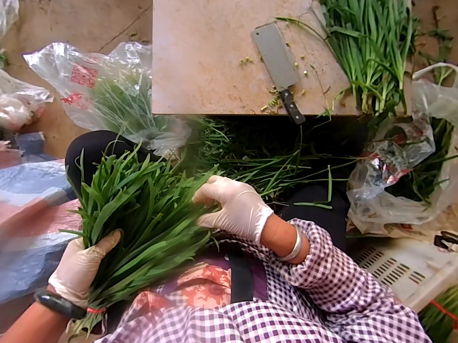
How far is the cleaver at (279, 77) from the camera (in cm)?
52.2
